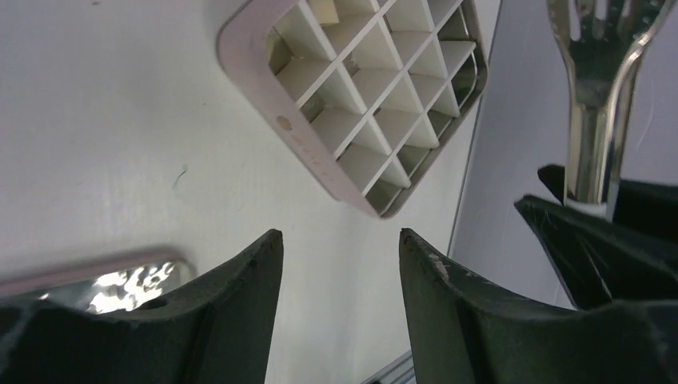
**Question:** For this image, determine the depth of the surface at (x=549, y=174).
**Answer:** around 23.1 cm

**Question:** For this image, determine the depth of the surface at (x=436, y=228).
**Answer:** around 46.6 cm

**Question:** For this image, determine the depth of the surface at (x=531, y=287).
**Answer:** around 51.6 cm

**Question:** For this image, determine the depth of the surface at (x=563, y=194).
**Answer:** around 22.5 cm

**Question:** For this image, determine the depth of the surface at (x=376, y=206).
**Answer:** around 29.0 cm

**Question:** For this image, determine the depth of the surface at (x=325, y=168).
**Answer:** around 25.8 cm

